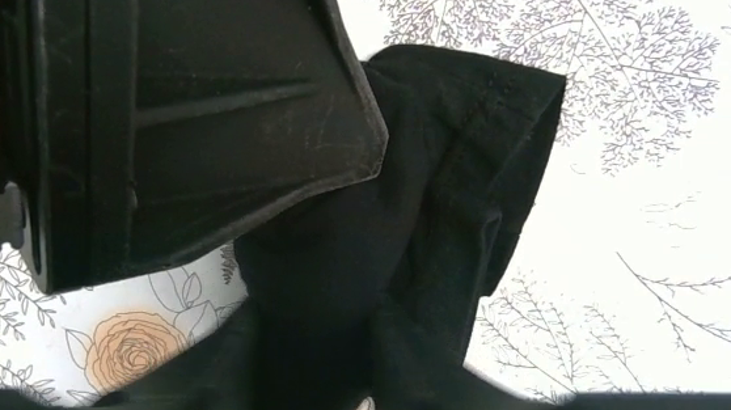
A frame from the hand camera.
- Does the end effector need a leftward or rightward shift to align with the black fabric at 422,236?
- Right.
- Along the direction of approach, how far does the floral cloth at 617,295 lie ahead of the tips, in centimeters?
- 1.6 cm.
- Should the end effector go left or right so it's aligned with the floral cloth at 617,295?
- Right.
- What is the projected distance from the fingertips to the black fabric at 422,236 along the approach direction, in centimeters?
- 1.5 cm.
